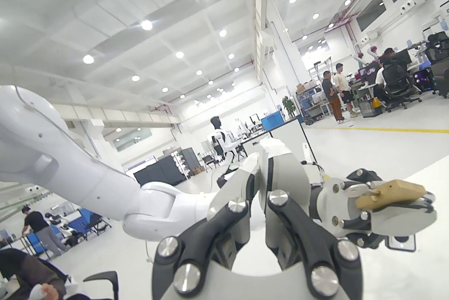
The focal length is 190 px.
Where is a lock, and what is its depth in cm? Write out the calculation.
Pixel: (391, 193)
Endpoints: (387, 181), (393, 204)
Size in pixels = √((393 - 387)² + (204 - 181)²) = 24 px
Real size ≈ 2.1 cm
Depth = focal length · real size / size in pixels = 190 · 2.1 / 24 = 16.6 cm
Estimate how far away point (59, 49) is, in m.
2.779
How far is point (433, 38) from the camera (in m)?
3.078
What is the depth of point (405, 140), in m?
2.427
